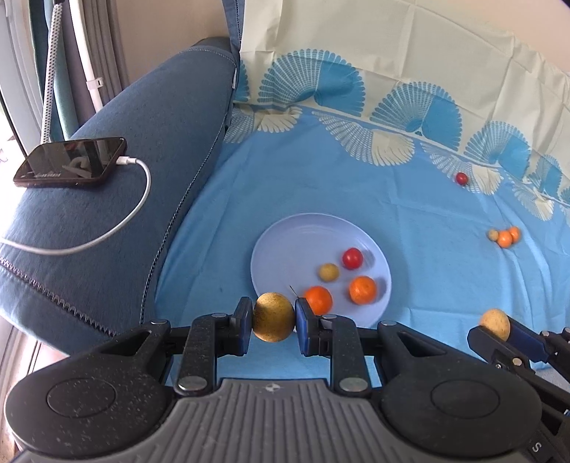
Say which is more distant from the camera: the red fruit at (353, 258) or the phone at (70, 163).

The red fruit

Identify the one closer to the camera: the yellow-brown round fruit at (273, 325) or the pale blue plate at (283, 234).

The yellow-brown round fruit

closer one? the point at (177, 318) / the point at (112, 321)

The point at (112, 321)

